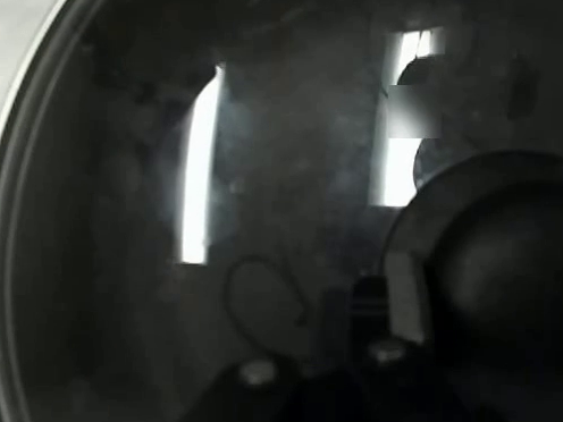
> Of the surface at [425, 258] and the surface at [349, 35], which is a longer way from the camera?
the surface at [349, 35]
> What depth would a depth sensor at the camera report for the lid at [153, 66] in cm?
22.6 cm
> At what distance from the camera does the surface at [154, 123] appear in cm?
22.9 cm
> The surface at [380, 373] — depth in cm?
12.0 cm
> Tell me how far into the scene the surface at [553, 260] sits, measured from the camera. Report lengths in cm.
15.7 cm
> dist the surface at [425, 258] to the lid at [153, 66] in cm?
10.2 cm
